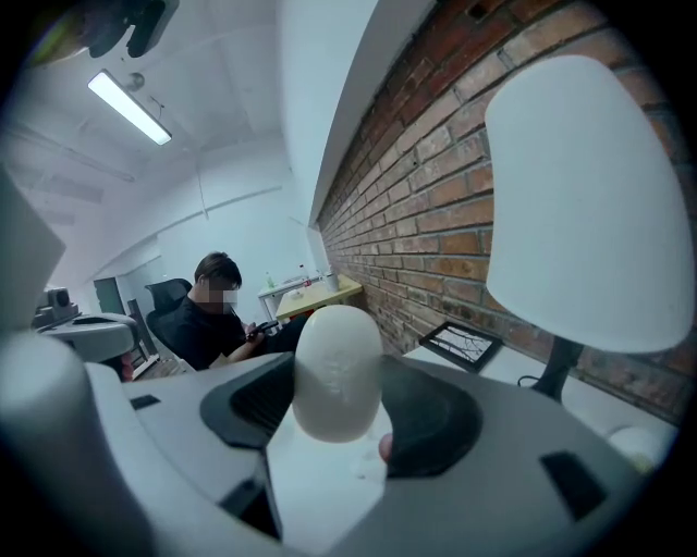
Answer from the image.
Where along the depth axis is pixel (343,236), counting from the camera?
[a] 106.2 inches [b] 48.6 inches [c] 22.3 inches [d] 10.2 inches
b
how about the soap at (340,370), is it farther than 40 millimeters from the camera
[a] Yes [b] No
a
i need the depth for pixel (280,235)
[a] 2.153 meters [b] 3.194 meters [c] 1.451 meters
a
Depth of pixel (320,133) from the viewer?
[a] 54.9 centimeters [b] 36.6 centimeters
a
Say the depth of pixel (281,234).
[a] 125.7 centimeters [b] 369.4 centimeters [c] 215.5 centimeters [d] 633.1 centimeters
c
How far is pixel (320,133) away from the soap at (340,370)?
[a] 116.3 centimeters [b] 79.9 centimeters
b
